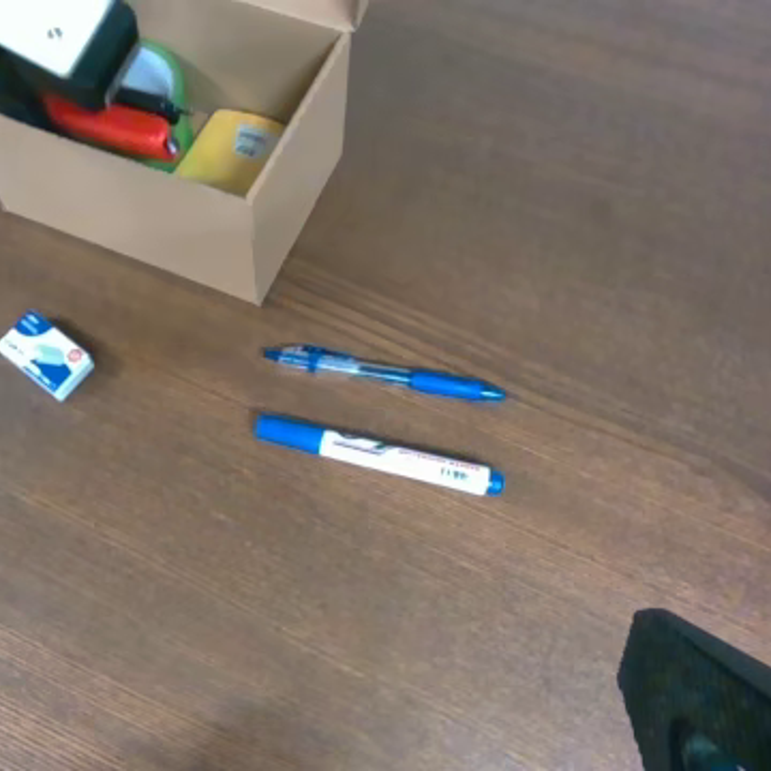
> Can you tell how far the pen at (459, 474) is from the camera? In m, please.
About 0.379m.
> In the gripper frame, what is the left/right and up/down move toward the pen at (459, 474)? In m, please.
Right by 0.088m, then down by 0.131m.
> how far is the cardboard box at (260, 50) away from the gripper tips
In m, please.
About 0.413m.
